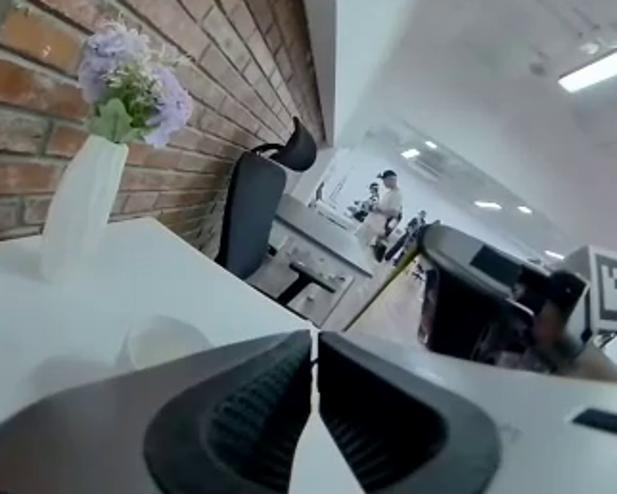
Q1. Which sits further from the lens, the surface at (319, 424) or the surface at (336, 253)?
A1. The surface at (336, 253)

Q2. What distance separates the cup at (169, 339) from the camera, in mm?
A2. ~308 mm

Q3. Tell which is farther away: the surface at (556, 316) or the surface at (328, 282).
A3. The surface at (328, 282)

Q4. Depth to the surface at (399, 113), please. (Unit: mm)
A4. ~2914 mm

Q5. Give me the depth of the surface at (148, 94). (Unit: mm)
A5. ~247 mm

Q6. Estimate how far from the lens the surface at (342, 134) is. (Unit: mm)
A6. ~3056 mm

